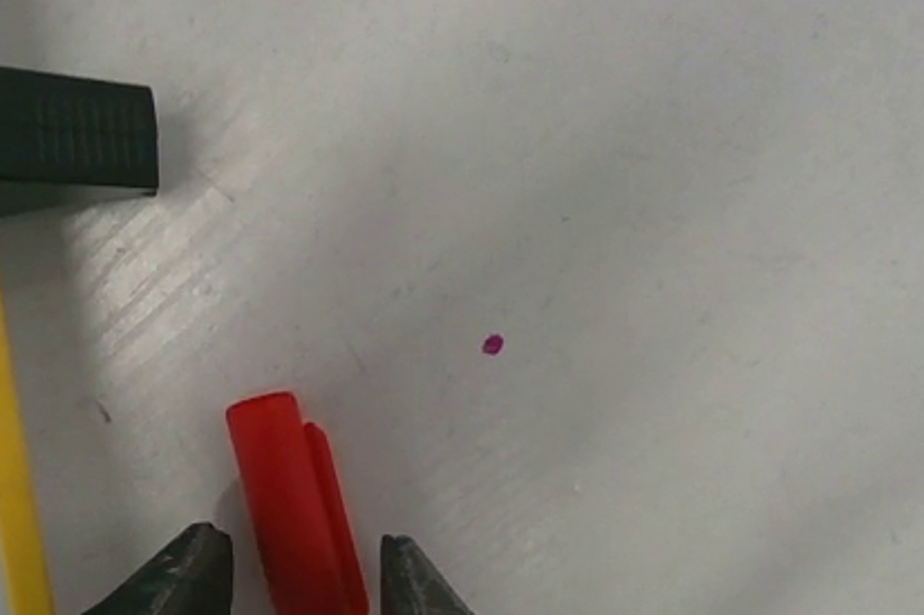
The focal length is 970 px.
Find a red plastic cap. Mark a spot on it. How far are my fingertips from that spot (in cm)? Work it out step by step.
Where the fingertips would meet: pixel (299, 551), depth ≈ 14.9 cm
Red plastic cap: pixel (280, 446), depth ≈ 14.5 cm
Forward = object depth − fingertip depth = 14.5 − 14.9 = -0.4 cm
Right of the fingertips ≈ -0.3 cm
Down from the fingertips ≈ -1.6 cm
Straight-line distance = √(forward² + right² + down²) = √((-0.4)² + (-0.3)² + (-1.6)²) = 1.7 cm
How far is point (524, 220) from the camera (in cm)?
14.8
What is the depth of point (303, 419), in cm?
15.2
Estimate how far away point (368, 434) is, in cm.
15.3
